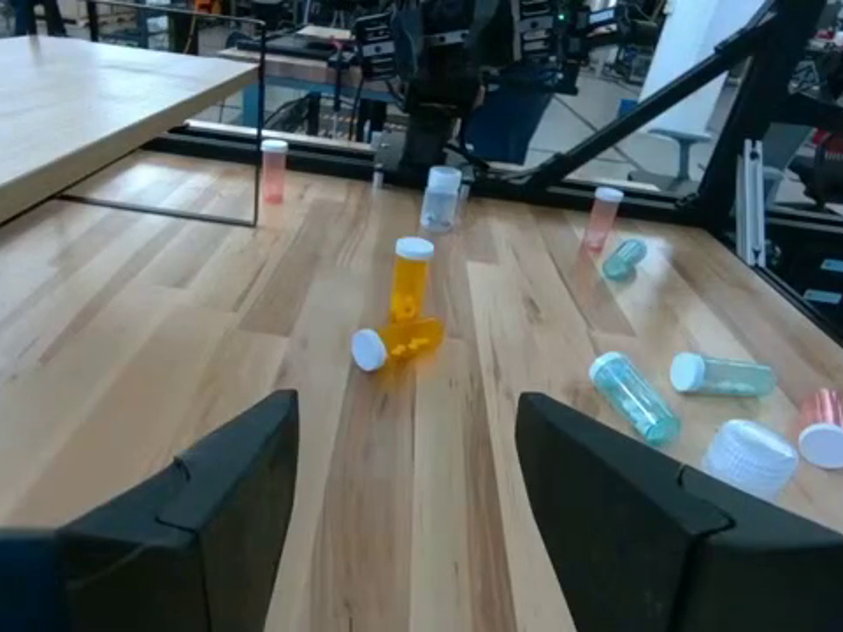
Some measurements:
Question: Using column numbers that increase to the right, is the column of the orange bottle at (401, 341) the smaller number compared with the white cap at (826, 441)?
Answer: yes

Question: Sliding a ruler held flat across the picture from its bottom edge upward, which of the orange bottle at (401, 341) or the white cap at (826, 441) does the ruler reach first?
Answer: the white cap

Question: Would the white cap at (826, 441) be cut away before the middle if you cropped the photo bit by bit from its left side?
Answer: no

